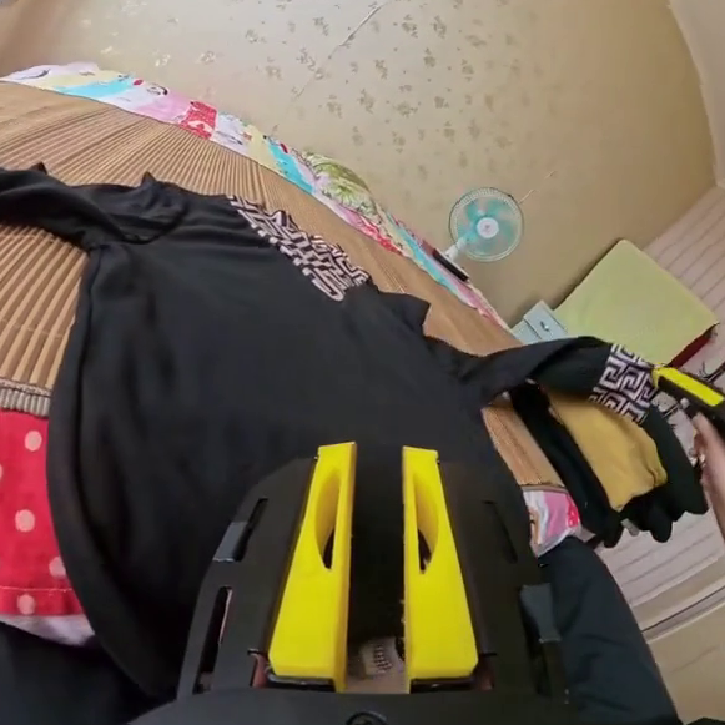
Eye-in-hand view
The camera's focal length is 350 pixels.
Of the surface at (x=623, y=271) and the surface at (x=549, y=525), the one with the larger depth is the surface at (x=623, y=271).
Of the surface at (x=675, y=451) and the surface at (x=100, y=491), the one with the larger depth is the surface at (x=675, y=451).
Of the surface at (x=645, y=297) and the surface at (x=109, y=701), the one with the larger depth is the surface at (x=645, y=297).
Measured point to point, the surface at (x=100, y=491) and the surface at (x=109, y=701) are 11 cm apart.
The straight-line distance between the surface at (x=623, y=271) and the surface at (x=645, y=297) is 30 cm.
